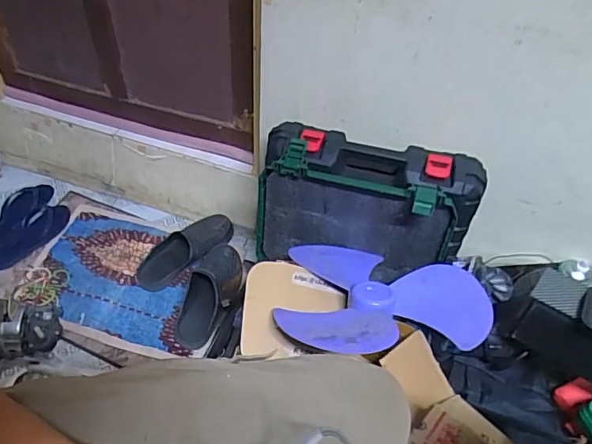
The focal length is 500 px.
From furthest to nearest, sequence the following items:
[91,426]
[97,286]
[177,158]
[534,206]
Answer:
[177,158]
[97,286]
[534,206]
[91,426]

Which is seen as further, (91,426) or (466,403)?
(466,403)

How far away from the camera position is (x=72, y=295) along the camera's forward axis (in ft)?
3.73

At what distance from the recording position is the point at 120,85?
1.22m

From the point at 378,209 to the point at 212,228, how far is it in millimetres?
466

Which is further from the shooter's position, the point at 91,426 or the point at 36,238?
the point at 36,238

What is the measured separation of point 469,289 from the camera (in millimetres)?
884

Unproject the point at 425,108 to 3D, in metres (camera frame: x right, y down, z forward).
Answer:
(0.230, -0.203, 0.944)

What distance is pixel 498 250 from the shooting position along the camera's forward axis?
1.10 meters

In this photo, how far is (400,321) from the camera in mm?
836

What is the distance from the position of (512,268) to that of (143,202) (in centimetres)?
92.7

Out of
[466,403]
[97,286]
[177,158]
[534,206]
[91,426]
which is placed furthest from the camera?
[177,158]

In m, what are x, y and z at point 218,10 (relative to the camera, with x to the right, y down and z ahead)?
(-0.166, -0.433, 1.047)

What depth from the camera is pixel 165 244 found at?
48.27 inches

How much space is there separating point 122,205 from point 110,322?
388 millimetres

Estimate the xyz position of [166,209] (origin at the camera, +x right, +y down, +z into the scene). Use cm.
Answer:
(-36.1, -3.3, 134.7)

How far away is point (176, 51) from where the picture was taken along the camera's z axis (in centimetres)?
115.2

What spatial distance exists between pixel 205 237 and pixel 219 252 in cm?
5.5

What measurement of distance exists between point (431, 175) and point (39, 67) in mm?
1015

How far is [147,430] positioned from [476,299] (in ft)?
2.11

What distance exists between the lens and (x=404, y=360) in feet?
2.70

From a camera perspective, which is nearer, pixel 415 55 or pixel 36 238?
pixel 415 55

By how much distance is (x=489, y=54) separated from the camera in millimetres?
840
